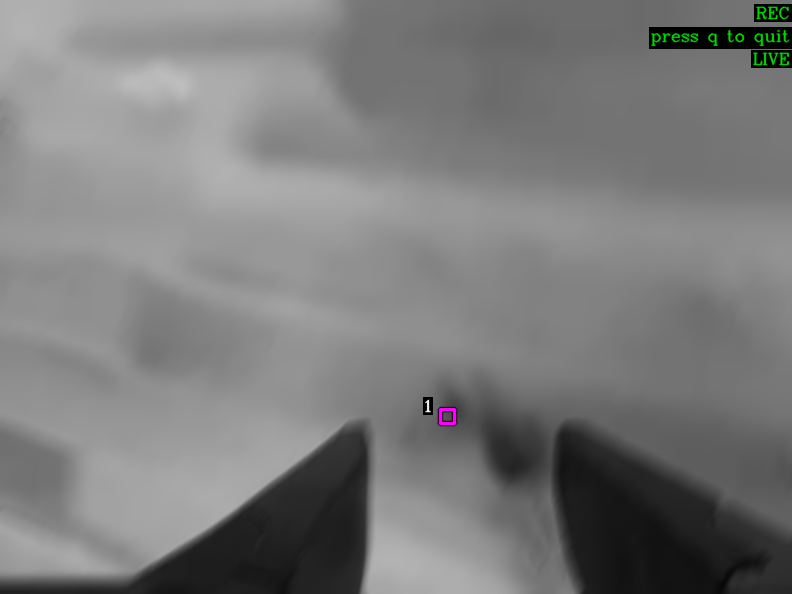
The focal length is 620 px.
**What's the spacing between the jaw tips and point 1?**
About 3.6 in from point 1.

